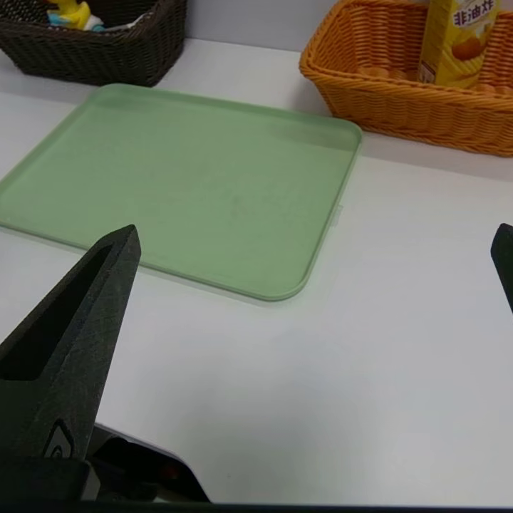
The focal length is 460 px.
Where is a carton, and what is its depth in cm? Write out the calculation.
Location: (456, 38)
Edges: (424, 34), (485, 45)
Size in pixels = sqrt((485 - 424)^2 + (45 - 34)^2) = 62 px
True size: about 6.6 cm
Distance from the camera = focal length * true size / size in pixels = 460 * 6.6 / 62 = 49.0 cm
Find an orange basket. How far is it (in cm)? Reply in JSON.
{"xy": [449, 115], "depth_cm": 48.1}
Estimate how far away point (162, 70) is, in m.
0.657
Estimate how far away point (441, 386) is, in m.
0.360
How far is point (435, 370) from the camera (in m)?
0.368
